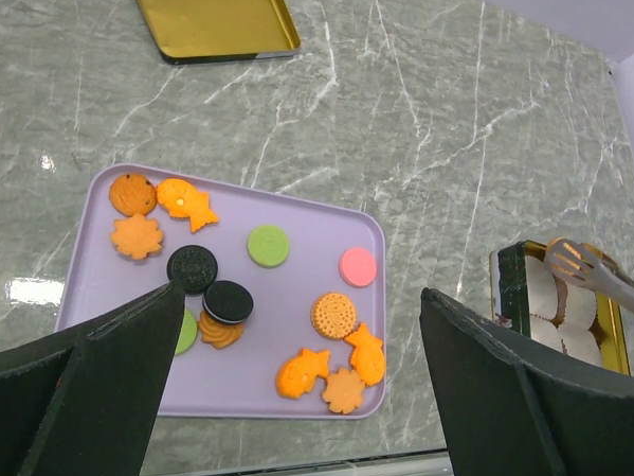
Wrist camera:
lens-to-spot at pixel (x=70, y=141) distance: 38.9 cm
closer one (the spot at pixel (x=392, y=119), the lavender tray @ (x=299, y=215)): the lavender tray @ (x=299, y=215)
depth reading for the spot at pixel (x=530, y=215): 61.5 cm
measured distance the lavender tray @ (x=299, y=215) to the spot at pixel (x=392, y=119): 21.0 cm
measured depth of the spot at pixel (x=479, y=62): 68.0 cm
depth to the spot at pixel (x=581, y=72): 80.2 cm
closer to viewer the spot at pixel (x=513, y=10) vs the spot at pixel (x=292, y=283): the spot at pixel (x=292, y=283)
